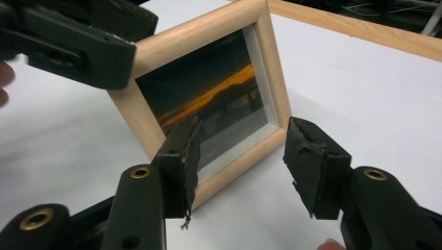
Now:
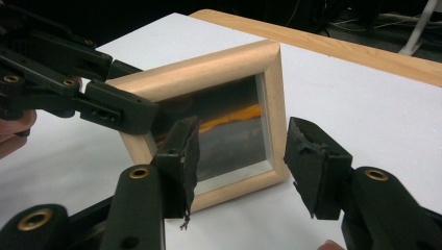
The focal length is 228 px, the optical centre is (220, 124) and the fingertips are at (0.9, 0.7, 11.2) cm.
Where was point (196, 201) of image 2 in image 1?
[198, 193]
